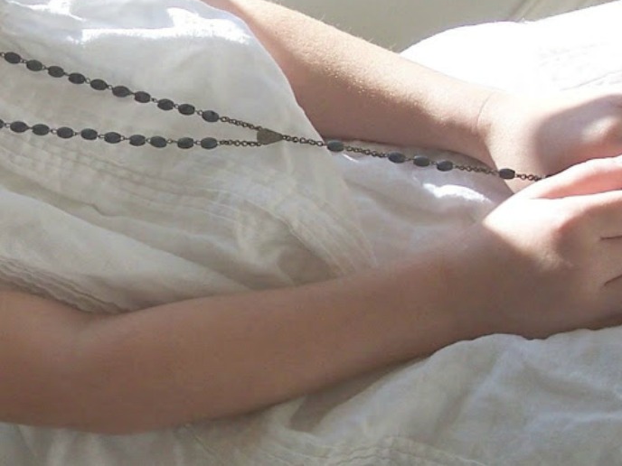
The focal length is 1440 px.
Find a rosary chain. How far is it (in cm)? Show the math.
Pixel: (208, 114)
Endpoints: (0, 55), (538, 177)
Span in the image = sqrt((538 - 0)^2 + (177 - 55)^2) = 552 px
Actual span ≈ 24.0 cm
Depth = focal length * actual span / span in the image = 1440 * 24.0 / 552 = 62.6 cm
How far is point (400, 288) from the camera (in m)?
0.60
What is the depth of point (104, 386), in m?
0.58
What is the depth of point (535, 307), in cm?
58.7
